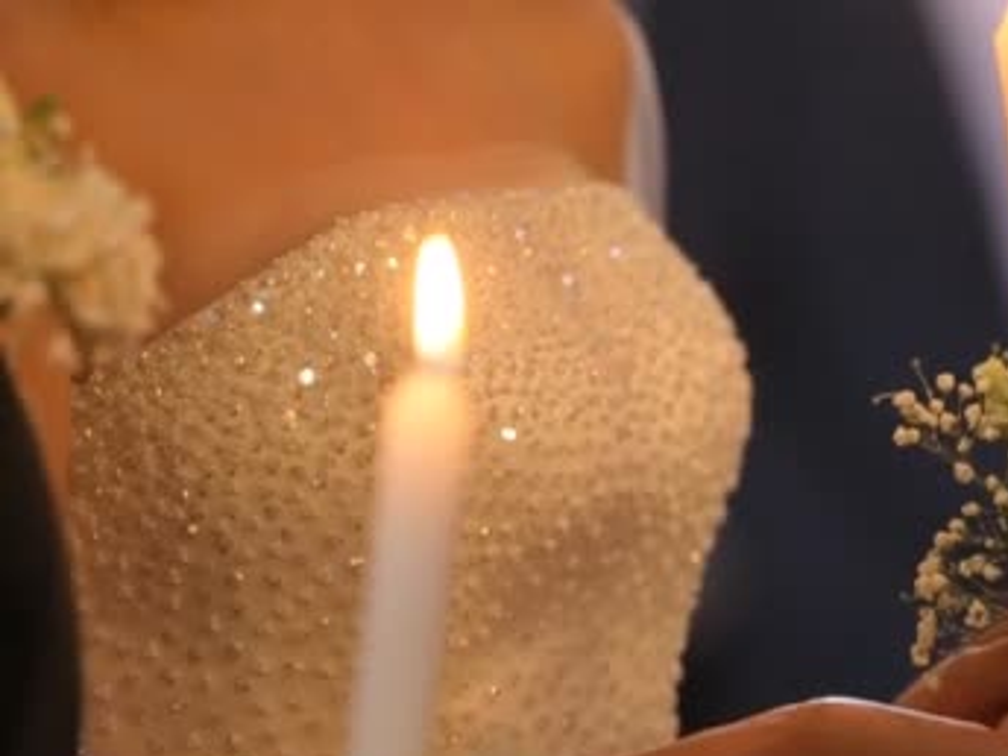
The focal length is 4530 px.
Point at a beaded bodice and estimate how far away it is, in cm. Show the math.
Position in the image: (297, 496)
Opposite edges: (86, 719), (719, 309)
Size in the image = √((719 - 86)² + (719 - 309)²) = 754 px
Physical size ≈ 32.6 cm
Depth = focal length × physical size / size in the image = 4530 × 32.6 / 754 = 195.9 cm
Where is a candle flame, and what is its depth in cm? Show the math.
Position in the image: (438, 303)
Opposite edges: (435, 235), (441, 364)
Size in the image = √((441 - 435)² + (364 - 235)²) = 129 px
Physical size ≈ 3.5 cm
Depth = focal length × physical size / size in the image = 4530 × 3.5 / 129 = 122.9 cm
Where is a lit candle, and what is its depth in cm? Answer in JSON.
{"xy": [411, 537], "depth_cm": 116.2}
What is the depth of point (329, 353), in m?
1.945
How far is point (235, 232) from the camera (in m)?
1.967
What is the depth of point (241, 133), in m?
1.991
